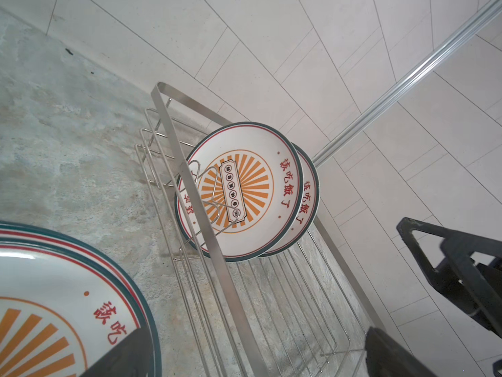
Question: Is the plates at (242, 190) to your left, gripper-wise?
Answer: Yep.

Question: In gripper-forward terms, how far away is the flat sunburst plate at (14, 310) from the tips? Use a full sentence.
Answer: The remaining forward travel before the fingers are even with the flat sunburst plate at (14, 310) is 1.8 in.

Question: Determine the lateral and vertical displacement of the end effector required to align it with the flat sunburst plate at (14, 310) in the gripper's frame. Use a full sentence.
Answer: The in-plane displacement from the gripper axis to the flat sunburst plate at (14, 310) amounts to 6.3 in to the left and 1.3 in down.

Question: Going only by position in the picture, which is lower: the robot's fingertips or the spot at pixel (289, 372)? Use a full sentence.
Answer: In the picture, the spot at pixel (289, 372) appears lower than the robot's fingertips.

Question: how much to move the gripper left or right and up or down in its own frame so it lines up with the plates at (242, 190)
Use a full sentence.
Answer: In the gripper frame, pointing the fingers straight at the plates at (242, 190) calls for a shift of 0.7 in to the left and 1.1 in down.

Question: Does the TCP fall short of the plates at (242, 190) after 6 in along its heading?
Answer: Yep.

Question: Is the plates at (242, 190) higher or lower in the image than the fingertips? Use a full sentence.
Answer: The plates at (242, 190) is higher in the image.

